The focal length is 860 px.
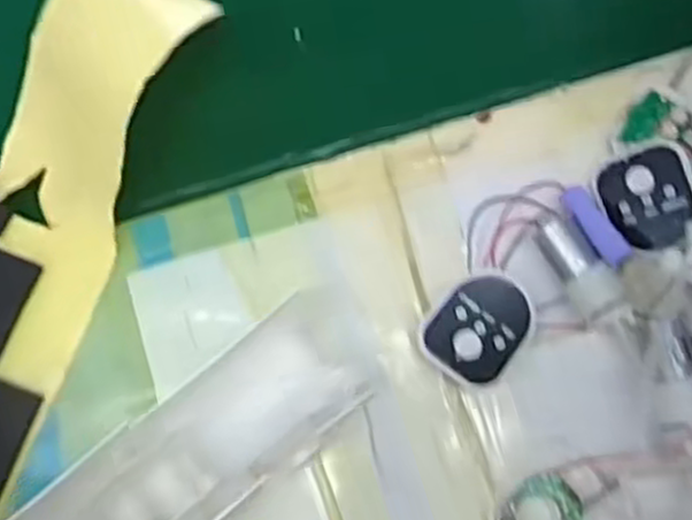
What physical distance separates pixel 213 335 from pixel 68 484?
0.098 meters

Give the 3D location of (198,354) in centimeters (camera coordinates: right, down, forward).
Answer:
(-7.6, 4.8, 44.4)

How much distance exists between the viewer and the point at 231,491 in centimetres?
40.9

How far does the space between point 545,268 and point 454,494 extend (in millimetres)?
123

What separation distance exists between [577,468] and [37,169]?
32.8 cm

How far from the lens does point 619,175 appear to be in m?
0.451

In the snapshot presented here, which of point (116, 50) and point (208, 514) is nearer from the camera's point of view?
point (208, 514)

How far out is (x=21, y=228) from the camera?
1.516 feet

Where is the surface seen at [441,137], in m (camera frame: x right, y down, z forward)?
(0.054, -0.069, 0.478)

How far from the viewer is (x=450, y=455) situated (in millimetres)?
436

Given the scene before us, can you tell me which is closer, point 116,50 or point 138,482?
point 138,482

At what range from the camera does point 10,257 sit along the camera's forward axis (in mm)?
454

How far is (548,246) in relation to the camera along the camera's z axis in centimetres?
44.2

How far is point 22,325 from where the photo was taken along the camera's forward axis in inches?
17.64

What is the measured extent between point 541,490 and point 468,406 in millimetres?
52

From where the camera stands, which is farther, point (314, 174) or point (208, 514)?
point (314, 174)

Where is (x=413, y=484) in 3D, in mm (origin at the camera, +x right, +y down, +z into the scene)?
(33, 111, 433)

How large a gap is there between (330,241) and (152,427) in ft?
0.430

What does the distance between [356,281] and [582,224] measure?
12.0 centimetres

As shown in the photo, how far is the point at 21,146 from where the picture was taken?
19.06 inches

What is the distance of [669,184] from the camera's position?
43.8cm
